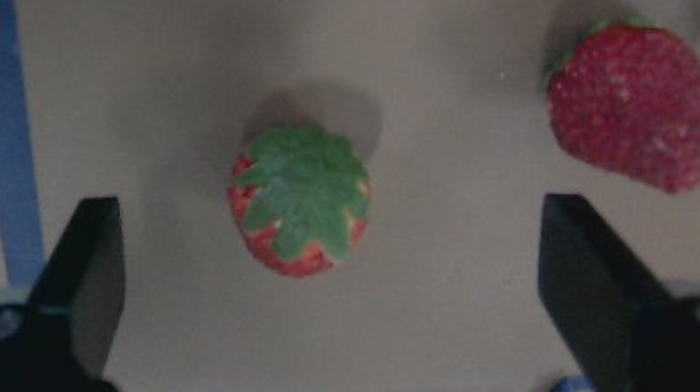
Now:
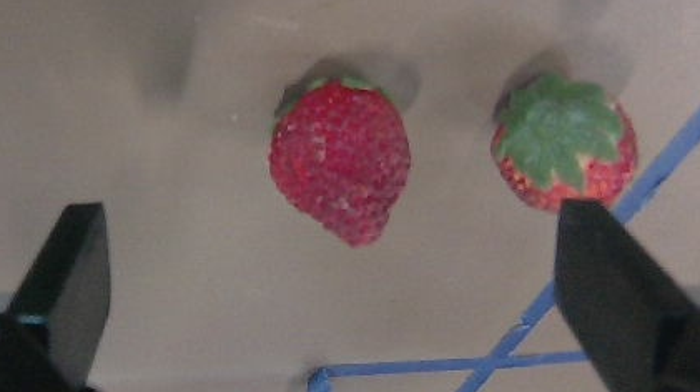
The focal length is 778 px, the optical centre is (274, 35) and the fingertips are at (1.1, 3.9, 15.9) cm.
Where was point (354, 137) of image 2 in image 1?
[659, 73]
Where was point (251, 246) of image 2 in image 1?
[507, 227]
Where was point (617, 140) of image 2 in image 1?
out of view
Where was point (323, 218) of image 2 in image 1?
[631, 165]
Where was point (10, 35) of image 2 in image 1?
out of view
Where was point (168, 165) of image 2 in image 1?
[430, 134]
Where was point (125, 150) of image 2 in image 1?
[388, 119]
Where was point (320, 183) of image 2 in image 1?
[626, 125]
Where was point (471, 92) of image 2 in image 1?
out of view
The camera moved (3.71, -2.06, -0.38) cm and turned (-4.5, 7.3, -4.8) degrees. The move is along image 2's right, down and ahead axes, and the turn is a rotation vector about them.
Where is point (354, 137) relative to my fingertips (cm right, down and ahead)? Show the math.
In image 1: (659, 73)
Lens distortion: small
With the camera's turn undone = (659, 73) rotated by (4.5, -7.3, 4.8) degrees = (540, 38)
Parallax in x = 540 - 354 = 186 px
Pixels from centre = 540 - 274 = 266 px
Depth = (focal length * move right - pixels from centre * move ahead) / parallax = (778 * 3.71 - 266 * (-0.38)) / 186 = (2886.38 - (-101.08)) / 186 = 2987.46 / 186 = 16.1 cm
Right of the camera = (x - centre x) * depth / focal length = (354 - 274) * 16.1 / 778 = 1.7 cm
Down from the camera = (y - centre y) * depth / focal length = (137 - 35) * 16.1 / 778 = 2.1 cm
From the fingertips = (right, down, depth) - fingertips = (1.7, 2.1, 16.1) - (1.1, 3.9, 15.9) = (0.6, -1.8, 0.2) cm
If I closed now, would that point be between the fingertips? maybe
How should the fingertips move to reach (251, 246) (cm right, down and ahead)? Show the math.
In image 1: (507, 227)
Lens distortion: small
With the camera's turn undone = (507, 227) rotated by (4.5, -7.3, 4.8) degrees = (386, 173)
Parallax in x = 386 - 251 = 135 px
Pixels from centre = 386 - 274 = 112 px
Depth = (focal length * move right - pixels from centre * move ahead) / parallax = (778 * 3.71 - 112 * (-0.38)) / 135 = (2886.38 - (-42.56)) / 135 = 2928.94 / 135 = 21.7 cm
Right of the camera = (x - centre x) * depth / focal length = (251 - 274) * 21.7 / 778 = -0.6 cm
Down from the camera = (y - centre y) * depth / focal length = (246 - 35) * 21.7 / 778 = 5.9 cm
From the fingertips = (right, down, depth) - fingertips = (-0.6, 5.9, 21.7) - (1.1, 3.9, 15.9) = (-1.7, 2.0, 5.8) cm
If I closed now, would that point be between the fingertips? no
